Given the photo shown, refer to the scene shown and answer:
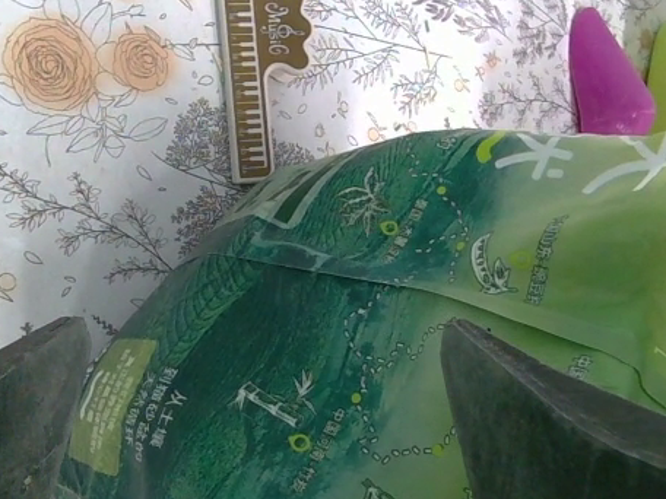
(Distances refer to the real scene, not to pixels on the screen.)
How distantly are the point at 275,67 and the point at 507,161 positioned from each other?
0.173 metres

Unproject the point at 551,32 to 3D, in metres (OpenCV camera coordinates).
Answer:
(0.166, -0.167, 0.498)

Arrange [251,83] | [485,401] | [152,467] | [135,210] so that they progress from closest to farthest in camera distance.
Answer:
[485,401], [152,467], [135,210], [251,83]

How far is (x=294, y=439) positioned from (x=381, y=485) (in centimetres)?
2.6

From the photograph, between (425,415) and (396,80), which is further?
(396,80)

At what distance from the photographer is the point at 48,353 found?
120 millimetres

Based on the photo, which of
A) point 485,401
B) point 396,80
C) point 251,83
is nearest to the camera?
point 485,401

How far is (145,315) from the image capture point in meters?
0.224

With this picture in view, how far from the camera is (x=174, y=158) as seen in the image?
0.954 ft

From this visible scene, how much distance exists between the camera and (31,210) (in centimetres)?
24.8

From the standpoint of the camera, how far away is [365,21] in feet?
1.217

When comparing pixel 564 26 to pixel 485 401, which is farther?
pixel 564 26

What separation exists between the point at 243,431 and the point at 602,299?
0.097 metres

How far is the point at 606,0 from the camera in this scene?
0.553m

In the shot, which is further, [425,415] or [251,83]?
[251,83]

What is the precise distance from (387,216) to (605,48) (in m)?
0.397

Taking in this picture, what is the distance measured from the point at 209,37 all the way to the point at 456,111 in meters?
0.186

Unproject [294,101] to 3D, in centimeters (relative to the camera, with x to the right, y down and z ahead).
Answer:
(-2.2, -7.9, 33.7)

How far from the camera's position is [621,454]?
78mm

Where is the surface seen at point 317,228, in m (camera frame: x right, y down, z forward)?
(-0.006, -0.007, 0.203)

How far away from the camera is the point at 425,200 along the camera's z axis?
0.645 feet

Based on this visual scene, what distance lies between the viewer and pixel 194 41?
0.298 m

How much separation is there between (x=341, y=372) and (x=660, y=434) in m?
0.094
